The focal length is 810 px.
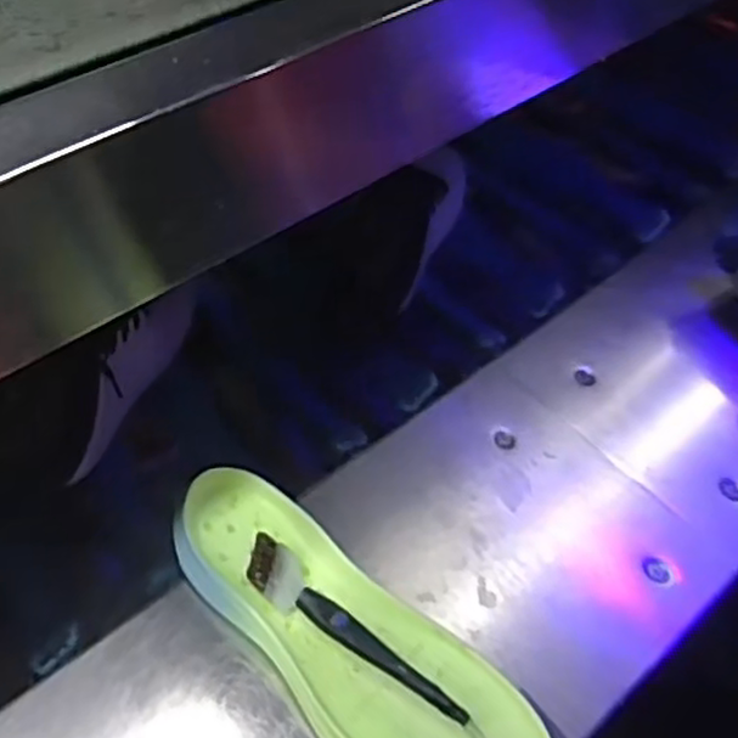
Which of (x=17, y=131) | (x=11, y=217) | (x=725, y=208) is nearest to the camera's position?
(x=17, y=131)

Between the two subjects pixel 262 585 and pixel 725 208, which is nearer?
pixel 262 585

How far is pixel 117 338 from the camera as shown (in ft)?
2.163

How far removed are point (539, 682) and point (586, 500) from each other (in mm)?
152

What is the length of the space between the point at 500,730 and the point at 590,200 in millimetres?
687

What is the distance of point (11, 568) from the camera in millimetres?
647

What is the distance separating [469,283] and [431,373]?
0.454 feet

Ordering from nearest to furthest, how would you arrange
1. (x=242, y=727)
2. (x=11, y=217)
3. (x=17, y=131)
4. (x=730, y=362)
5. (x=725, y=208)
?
1. (x=17, y=131)
2. (x=242, y=727)
3. (x=11, y=217)
4. (x=730, y=362)
5. (x=725, y=208)

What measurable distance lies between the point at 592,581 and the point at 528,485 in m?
0.079

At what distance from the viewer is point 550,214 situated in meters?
1.069

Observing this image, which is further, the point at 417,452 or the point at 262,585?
the point at 417,452

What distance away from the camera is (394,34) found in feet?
2.679

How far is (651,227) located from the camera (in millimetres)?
997

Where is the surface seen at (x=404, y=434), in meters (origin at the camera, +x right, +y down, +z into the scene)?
(0.026, 0.051, 0.713)

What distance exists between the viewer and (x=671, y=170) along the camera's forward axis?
3.355 feet

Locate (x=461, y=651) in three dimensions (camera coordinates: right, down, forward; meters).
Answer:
(0.055, 0.179, 0.589)

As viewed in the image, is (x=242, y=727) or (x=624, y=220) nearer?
(x=242, y=727)

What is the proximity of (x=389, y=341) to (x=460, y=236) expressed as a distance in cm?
19.6

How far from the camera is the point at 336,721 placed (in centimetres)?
56.5

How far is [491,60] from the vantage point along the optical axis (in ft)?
3.002

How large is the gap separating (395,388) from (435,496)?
14.4cm

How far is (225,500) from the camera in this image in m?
0.627

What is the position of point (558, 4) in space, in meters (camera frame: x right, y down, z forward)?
(0.210, -0.404, 0.891)
